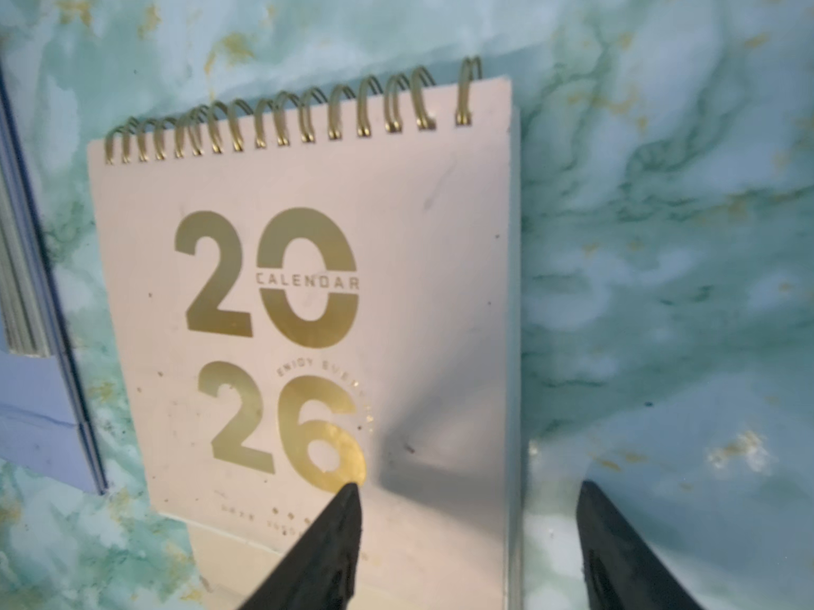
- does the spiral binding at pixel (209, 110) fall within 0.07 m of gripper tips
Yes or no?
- no
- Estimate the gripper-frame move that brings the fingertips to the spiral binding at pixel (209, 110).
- left 0.075 m / up 0.088 m / forward 0.053 m
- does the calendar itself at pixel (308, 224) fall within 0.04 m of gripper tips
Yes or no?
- no
